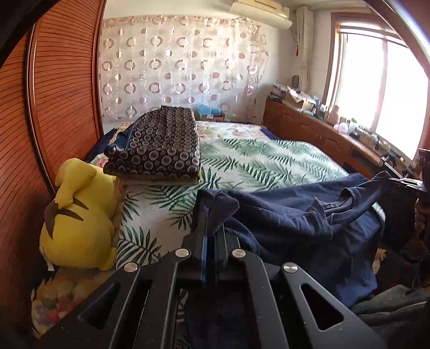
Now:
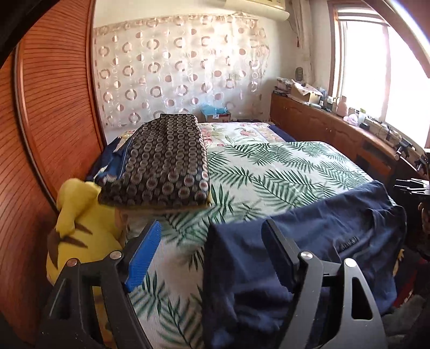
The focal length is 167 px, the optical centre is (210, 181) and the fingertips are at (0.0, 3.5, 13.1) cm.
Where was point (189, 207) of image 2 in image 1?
[181, 180]
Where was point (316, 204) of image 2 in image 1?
[293, 188]
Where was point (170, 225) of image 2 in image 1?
[164, 194]
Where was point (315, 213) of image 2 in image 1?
[291, 193]
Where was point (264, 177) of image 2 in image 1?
[248, 165]
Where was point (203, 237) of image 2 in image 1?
[191, 205]
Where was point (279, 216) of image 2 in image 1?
[257, 193]
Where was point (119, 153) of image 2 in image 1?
[125, 133]
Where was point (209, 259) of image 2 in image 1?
[196, 220]
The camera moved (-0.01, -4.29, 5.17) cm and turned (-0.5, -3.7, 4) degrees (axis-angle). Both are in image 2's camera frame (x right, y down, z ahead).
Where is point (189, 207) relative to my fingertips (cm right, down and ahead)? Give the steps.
Match in image 1: (181, 180)
Lens distortion: small
With the camera's turn undone = (181, 180) rotated by (0.5, 3.7, -4) degrees = (192, 180)
Shift in y = 180 - 207 = -27 px
Pixels from centre = 180 - 181 = -1 px
Depth = (focal length × move down - pixels from centre × move ahead) / shift = (167 × (-4.29) - (-1) × 5.17) / (-27) = (-716.43 - (-5.17)) / (-27) = -711.26 / (-27) = 26.3 cm
Right of the camera ≈ -3.5 cm
Down from the camera ≈ 4.1 cm
From the fingertips = (right, down, depth) - fingertips = (-3.5, 4.1, 26.3) - (0.0, 3.5, 13.1) = (-3.5, 0.6, 13.2) cm
Between the fingers? no
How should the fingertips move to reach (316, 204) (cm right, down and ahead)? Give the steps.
Match in image 1: (293, 188)
Lens distortion: too large to triangulate
Depth by eye ≈ 27.1 cm
Right of the camera ≈ 20.2 cm
Down from the camera ≈ 4.4 cm
From the fingertips = (right, down, depth) - fingertips = (20.2, 4.4, 27.1) - (0.0, 3.5, 13.1) = (20.2, 0.9, 14.0) cm
Between the fingers? no
